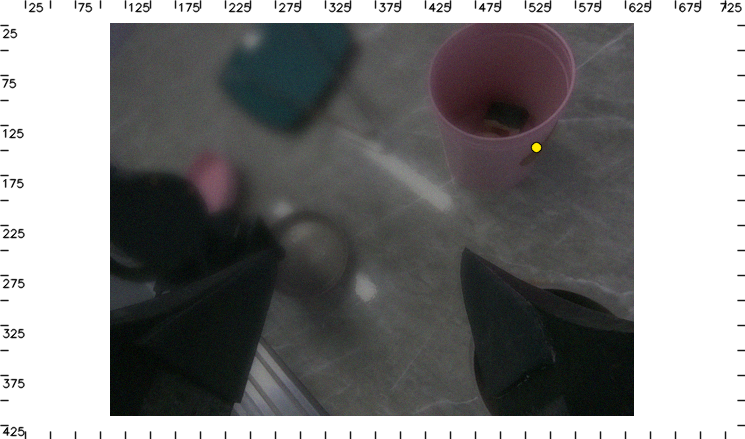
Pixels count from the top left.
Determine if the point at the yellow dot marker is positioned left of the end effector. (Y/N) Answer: N
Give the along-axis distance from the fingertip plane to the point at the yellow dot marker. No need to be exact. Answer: about 14 cm
